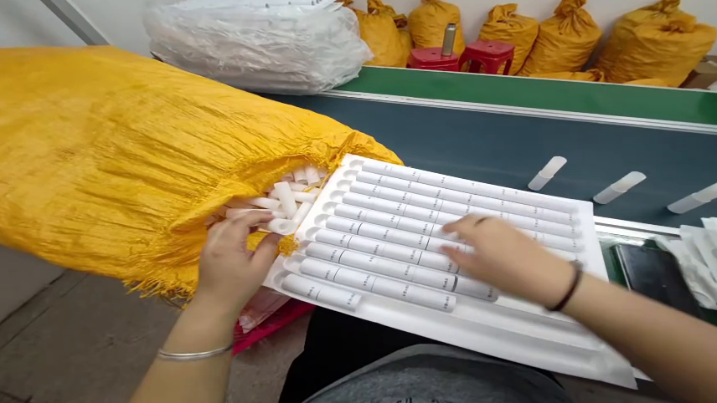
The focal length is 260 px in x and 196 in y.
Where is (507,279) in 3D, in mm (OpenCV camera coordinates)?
(125, 86, 213)

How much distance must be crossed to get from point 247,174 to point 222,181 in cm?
4.0

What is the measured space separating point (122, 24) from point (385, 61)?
1439 millimetres

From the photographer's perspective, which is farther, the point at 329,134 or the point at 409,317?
the point at 329,134

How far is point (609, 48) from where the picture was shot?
1496 mm

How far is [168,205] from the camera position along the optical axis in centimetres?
46.6

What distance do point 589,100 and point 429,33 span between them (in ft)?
5.223

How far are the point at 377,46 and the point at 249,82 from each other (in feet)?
4.456

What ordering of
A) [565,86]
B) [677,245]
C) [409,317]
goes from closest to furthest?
[409,317], [677,245], [565,86]

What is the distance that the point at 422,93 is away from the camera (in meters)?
0.811

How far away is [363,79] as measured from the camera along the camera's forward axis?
2.731ft

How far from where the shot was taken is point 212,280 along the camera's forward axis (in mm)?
283

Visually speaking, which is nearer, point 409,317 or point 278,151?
point 409,317

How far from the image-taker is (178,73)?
591 mm

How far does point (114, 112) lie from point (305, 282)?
53.3 cm

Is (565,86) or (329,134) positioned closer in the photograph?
(329,134)

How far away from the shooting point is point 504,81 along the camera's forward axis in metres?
0.750

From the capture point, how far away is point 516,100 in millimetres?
758

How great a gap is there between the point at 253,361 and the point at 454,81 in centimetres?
138.4

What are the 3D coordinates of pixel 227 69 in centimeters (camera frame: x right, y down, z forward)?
(-33.9, -46.4, 70.2)

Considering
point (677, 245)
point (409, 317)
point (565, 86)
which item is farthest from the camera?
point (565, 86)

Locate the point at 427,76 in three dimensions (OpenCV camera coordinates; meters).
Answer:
(0.230, -0.552, 0.809)

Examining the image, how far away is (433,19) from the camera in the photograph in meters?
1.638
